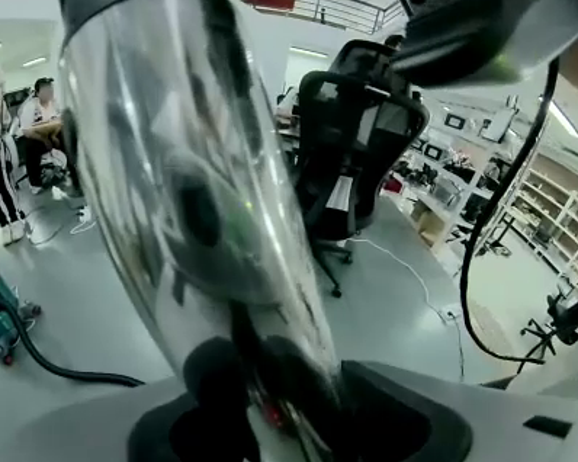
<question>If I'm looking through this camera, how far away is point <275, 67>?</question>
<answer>~11.8ft</answer>
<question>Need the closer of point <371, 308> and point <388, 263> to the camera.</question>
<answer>Point <371, 308></answer>
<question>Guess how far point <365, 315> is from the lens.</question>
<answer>~3.9ft</answer>
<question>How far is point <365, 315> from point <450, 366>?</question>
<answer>~2.0ft</answer>
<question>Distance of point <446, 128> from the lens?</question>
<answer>~6.8ft</answer>
